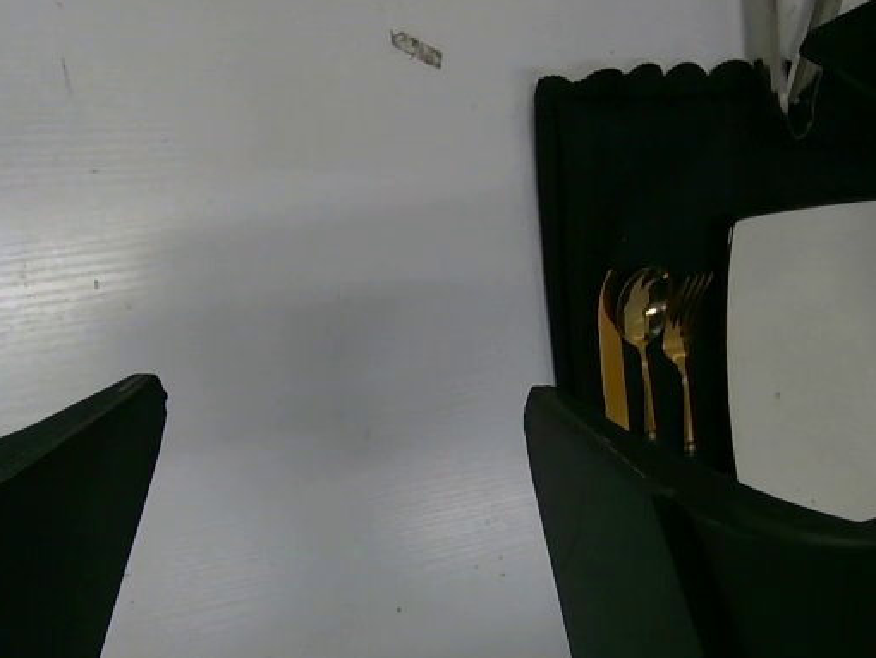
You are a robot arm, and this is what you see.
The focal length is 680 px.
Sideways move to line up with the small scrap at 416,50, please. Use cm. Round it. Something like 3 cm to the right.
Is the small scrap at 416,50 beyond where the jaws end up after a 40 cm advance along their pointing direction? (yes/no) No
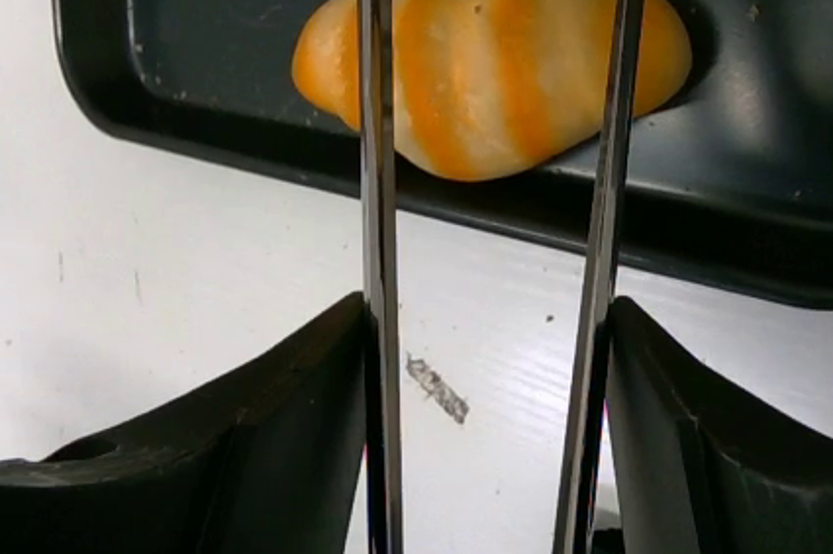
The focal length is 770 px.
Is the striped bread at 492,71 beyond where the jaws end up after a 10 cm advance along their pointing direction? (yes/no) No
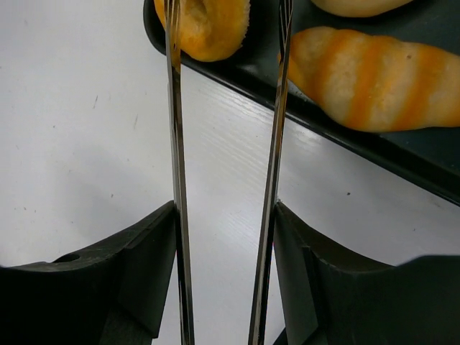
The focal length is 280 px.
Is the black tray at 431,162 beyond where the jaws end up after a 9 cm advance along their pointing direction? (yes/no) No
